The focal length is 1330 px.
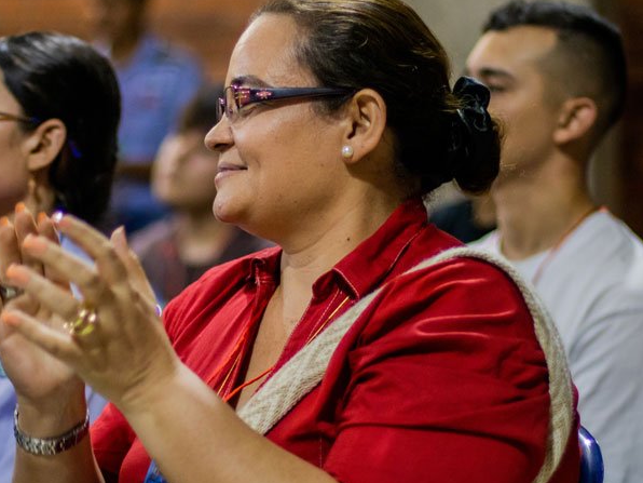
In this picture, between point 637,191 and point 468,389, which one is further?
point 637,191

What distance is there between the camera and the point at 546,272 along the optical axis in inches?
110

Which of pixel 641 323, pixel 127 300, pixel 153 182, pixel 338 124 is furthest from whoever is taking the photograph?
pixel 153 182

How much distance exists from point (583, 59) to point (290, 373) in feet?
5.10

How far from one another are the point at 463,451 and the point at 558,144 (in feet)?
5.11

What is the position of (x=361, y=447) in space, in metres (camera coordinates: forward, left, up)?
(1.51, -0.05, -0.23)

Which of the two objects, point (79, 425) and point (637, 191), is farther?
point (637, 191)

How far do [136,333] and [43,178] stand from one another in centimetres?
126

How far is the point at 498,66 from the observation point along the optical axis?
9.66 ft

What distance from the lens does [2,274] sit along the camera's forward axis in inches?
68.9

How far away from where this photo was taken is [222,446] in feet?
4.66

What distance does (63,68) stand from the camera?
2572 millimetres

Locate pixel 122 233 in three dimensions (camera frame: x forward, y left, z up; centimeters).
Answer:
(166, 25, 1)

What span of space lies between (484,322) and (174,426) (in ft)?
1.33

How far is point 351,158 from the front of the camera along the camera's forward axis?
177 cm

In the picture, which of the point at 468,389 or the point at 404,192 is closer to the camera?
the point at 468,389

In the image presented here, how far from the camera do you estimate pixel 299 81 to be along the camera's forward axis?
69.7 inches

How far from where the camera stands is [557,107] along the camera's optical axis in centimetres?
294

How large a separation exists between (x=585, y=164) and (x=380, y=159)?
1271mm

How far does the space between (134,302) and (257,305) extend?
0.51m

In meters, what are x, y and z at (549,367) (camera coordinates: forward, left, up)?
(1.62, -0.28, -0.15)

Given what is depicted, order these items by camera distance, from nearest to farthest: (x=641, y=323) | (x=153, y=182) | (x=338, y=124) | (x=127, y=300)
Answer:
(x=127, y=300) → (x=338, y=124) → (x=641, y=323) → (x=153, y=182)

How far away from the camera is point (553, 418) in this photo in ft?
5.33
